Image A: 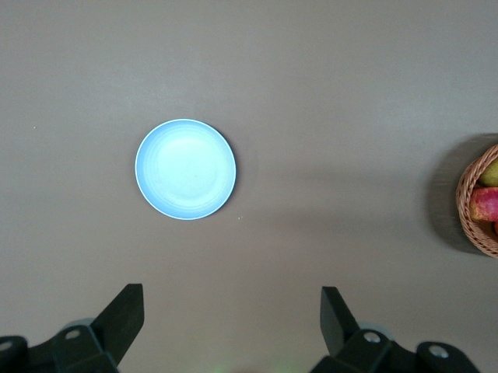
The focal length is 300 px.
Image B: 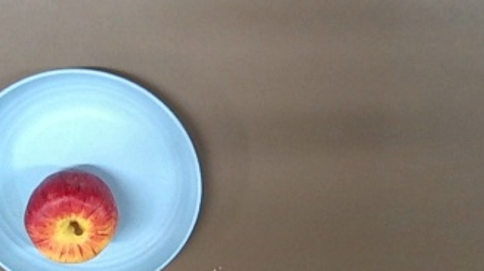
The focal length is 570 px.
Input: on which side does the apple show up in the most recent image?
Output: Left
